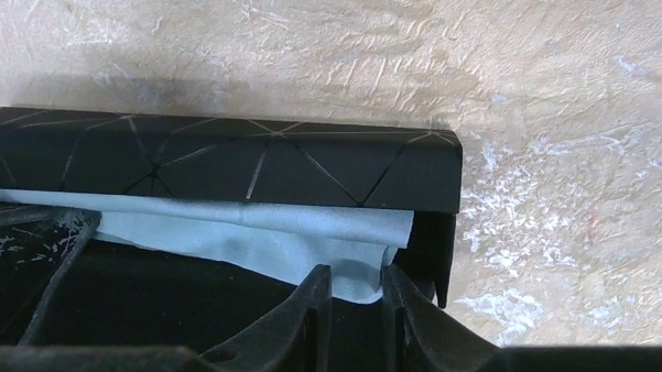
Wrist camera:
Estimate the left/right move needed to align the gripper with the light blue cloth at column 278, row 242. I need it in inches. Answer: left 1
